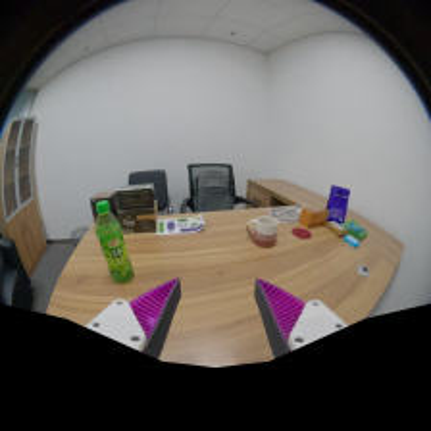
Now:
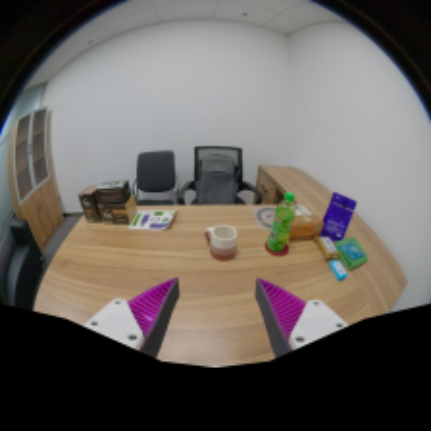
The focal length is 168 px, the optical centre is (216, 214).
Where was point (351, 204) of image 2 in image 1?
[346, 193]
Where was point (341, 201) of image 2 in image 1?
[338, 191]
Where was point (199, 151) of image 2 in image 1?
[192, 168]
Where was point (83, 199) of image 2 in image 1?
[97, 204]
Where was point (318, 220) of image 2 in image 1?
[324, 209]
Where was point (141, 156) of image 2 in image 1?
[132, 176]
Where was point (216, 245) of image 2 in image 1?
[263, 232]
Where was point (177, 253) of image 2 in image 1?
[224, 248]
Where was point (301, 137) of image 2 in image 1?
[282, 151]
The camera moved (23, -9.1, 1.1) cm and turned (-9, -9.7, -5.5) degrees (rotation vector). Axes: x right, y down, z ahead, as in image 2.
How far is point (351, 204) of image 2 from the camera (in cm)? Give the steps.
In image 1: (346, 193)
Lens distortion: too large to triangulate
Depth: about 49.2 cm
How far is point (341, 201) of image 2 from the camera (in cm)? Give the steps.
In image 1: (338, 191)
Lens distortion: too large to triangulate
Depth: about 51.4 cm
